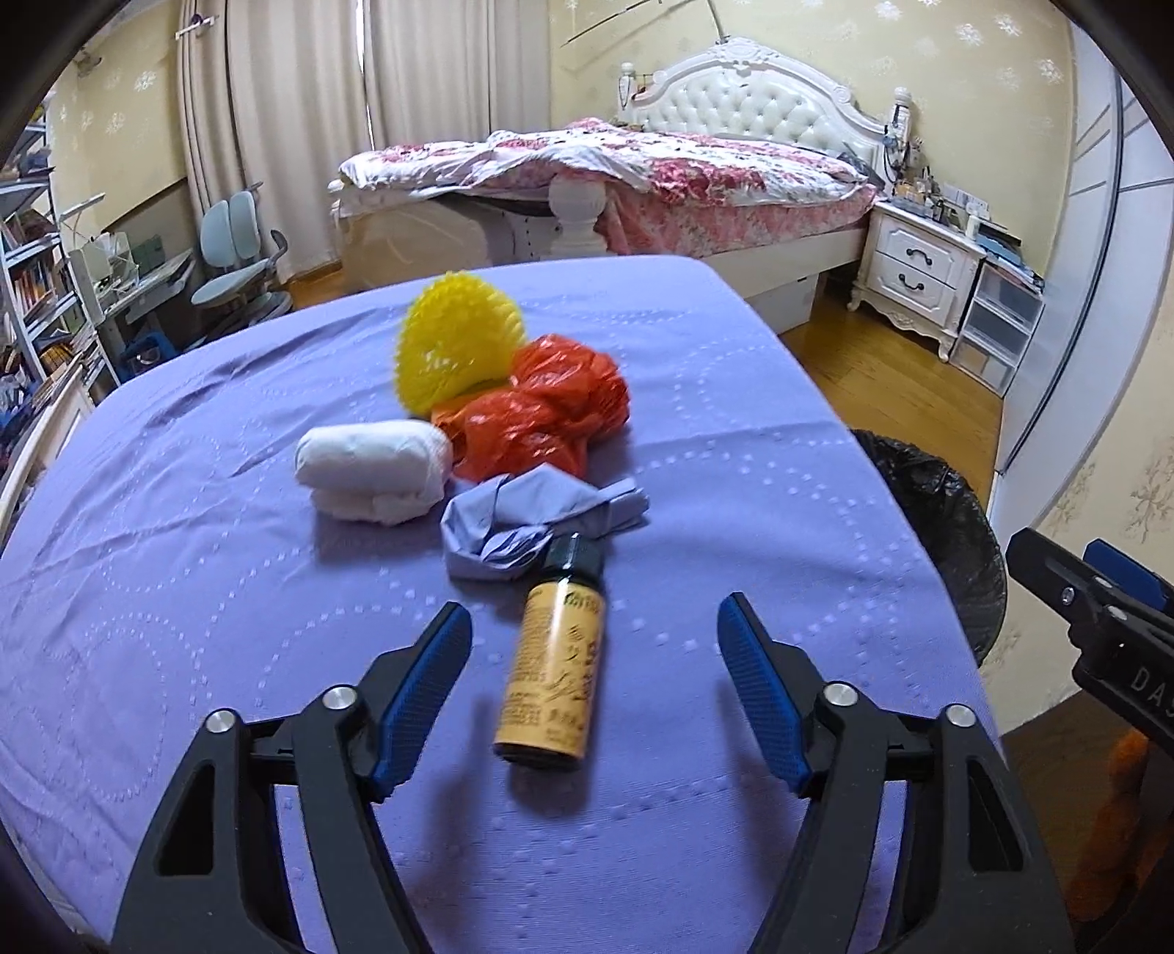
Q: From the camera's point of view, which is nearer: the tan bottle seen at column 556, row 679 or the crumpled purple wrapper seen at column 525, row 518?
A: That would be the tan bottle.
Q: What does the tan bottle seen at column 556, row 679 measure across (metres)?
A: Roughly 0.022 metres.
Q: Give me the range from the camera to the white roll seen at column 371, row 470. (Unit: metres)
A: Depth: 0.149 metres.
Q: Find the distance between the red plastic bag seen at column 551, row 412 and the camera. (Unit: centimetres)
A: Its depth is about 16.2 centimetres.
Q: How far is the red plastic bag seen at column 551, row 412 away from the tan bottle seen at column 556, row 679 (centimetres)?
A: About 9.5 centimetres apart.
